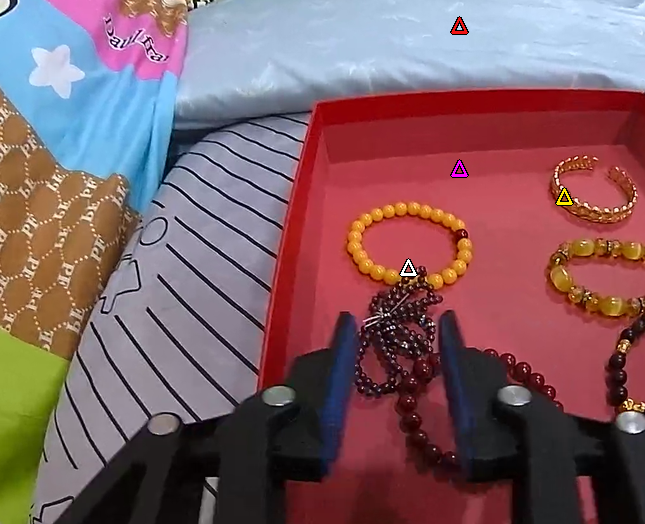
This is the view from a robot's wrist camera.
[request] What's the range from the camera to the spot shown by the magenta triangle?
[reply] I'd say 9.3 in.
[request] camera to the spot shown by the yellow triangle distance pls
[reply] Roughly 7.6 in.
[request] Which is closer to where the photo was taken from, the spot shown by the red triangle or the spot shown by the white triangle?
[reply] The spot shown by the white triangle is nearer.
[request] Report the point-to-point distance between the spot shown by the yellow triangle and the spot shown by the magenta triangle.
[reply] 2.8 in or so.
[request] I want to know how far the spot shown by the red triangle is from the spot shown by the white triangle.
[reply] 11.9 in or so.
